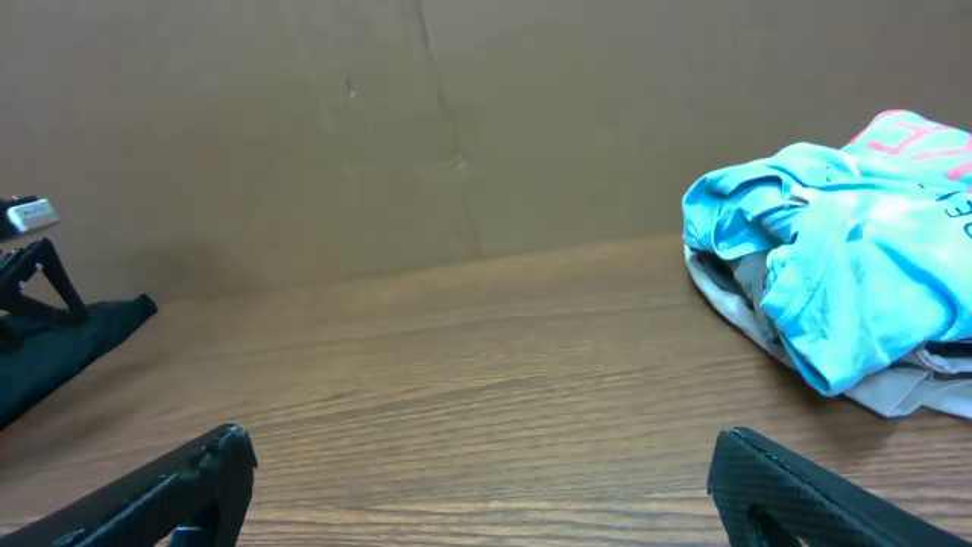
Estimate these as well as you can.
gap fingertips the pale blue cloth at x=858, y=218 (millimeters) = 311
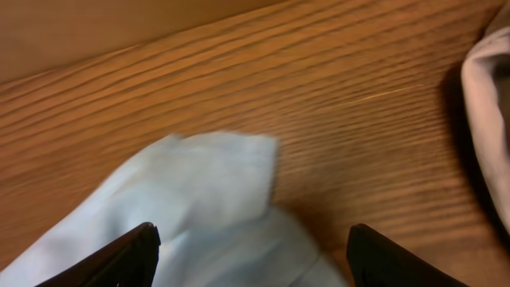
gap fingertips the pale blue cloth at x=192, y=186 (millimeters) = 67
